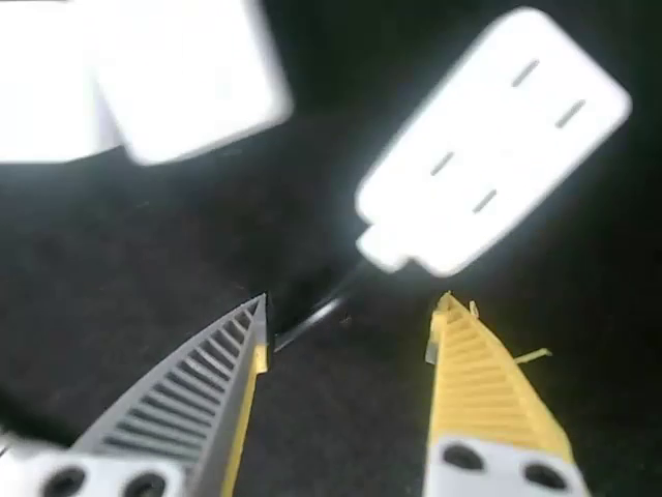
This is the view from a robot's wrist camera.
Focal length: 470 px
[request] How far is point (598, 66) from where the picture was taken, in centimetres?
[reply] 10.4 cm.
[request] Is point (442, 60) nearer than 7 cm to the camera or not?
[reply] No.
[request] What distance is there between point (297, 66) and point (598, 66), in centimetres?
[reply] 6.7 cm.
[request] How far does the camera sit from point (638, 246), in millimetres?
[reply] 115 mm.
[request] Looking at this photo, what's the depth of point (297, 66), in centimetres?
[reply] 10.9 cm.
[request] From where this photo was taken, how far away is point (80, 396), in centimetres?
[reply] 13.9 cm.
